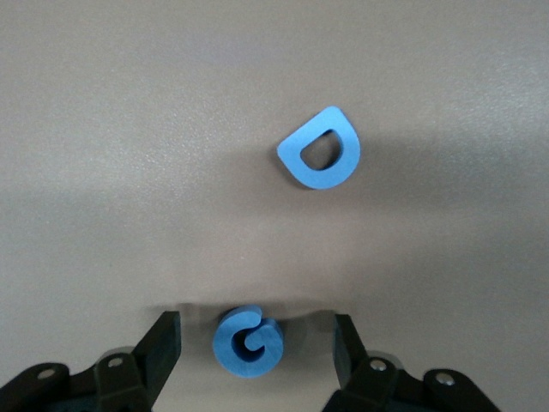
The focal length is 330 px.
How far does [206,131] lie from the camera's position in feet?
0.50

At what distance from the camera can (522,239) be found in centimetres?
15.5

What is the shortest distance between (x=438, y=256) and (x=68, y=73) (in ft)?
0.63

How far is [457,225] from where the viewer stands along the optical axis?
155 mm

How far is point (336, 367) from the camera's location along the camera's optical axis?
151 millimetres

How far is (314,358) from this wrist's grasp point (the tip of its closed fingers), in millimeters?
32

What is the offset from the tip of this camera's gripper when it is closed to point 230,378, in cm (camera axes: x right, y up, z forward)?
(-1.4, -2.5, 0.7)

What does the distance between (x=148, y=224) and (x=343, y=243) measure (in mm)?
93

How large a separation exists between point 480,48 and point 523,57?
0.02m

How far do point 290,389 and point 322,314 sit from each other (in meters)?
0.04

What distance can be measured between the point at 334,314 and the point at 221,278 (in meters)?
0.06

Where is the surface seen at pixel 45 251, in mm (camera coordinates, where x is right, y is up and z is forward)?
(-114, -20, 161)

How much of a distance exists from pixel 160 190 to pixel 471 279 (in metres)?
0.15

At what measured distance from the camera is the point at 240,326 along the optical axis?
15.1 cm

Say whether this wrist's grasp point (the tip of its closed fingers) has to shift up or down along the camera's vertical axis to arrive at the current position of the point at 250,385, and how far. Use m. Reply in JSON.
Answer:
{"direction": "down", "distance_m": 0.029}

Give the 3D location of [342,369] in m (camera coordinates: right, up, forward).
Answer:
(0.027, -0.065, 0.134)

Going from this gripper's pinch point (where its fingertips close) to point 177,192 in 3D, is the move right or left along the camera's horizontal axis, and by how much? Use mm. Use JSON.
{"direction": "left", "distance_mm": 36}

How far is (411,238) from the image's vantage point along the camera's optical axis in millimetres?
157

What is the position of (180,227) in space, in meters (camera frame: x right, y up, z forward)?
(-0.046, -0.009, 0.158)

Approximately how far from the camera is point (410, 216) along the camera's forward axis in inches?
6.11

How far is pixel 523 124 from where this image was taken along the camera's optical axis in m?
0.15

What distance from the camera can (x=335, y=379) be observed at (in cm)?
16.9
